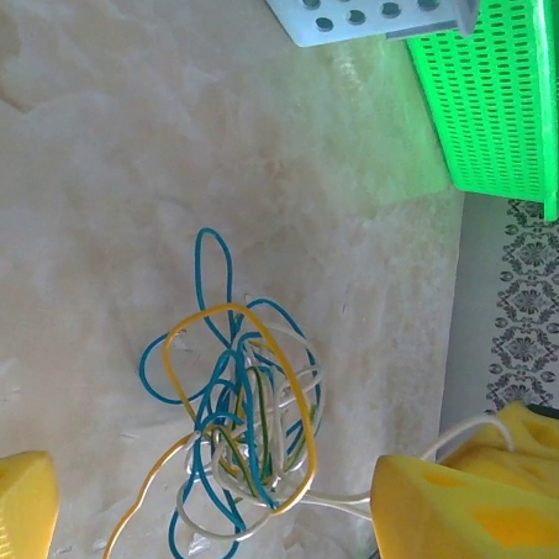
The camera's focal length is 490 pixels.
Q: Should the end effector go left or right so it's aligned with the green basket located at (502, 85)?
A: right
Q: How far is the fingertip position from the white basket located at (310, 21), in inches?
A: 8.5 in
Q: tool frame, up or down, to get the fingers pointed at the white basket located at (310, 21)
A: up
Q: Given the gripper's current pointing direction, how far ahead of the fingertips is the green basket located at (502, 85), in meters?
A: 0.317 m
